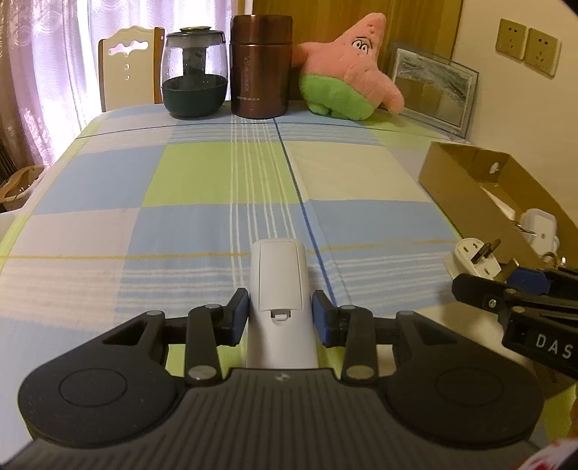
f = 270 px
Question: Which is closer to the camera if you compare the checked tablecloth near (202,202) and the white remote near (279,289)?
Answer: the white remote

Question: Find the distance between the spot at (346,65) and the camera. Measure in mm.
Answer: approximately 396 mm

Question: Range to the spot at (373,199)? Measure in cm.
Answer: approximately 31.0 cm

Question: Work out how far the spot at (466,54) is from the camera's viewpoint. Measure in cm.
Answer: approximately 44.2 cm

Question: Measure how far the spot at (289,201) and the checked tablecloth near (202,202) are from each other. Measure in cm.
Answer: approximately 9.4 cm

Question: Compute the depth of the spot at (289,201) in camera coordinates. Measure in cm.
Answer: approximately 29.5 cm

